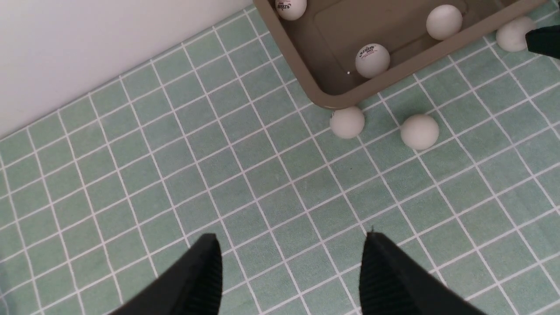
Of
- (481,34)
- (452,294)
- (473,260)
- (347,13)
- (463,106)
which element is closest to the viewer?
(452,294)

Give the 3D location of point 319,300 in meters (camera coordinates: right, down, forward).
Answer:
(0.041, 0.150, 0.433)

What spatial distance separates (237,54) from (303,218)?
23.5 cm

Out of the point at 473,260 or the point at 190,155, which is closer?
the point at 473,260

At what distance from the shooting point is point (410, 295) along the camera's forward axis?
0.264ft

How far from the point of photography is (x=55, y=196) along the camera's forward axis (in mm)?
511

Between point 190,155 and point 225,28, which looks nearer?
point 190,155

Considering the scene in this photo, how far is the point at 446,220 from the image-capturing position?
1.429ft

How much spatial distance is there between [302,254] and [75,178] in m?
0.31

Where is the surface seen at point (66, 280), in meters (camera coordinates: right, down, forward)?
(-0.260, 0.142, 0.480)

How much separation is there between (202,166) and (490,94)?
354 millimetres

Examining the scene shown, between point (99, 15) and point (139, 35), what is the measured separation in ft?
0.19

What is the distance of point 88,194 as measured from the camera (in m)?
0.51

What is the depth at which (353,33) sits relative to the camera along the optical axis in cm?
50.6

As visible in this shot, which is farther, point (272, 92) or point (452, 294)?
point (272, 92)

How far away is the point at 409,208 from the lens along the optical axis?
0.45 meters

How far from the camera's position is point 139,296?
8.2 cm

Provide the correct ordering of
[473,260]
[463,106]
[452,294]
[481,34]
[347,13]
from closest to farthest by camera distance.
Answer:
[452,294] → [481,34] → [473,260] → [463,106] → [347,13]

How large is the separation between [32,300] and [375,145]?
17.85 inches

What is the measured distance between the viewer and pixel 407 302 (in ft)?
0.26

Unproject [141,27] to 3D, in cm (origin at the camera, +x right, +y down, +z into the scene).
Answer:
(-17.5, -16.8, 49.3)

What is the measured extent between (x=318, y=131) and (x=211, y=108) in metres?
0.14

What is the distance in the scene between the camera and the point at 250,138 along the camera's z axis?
1.618ft
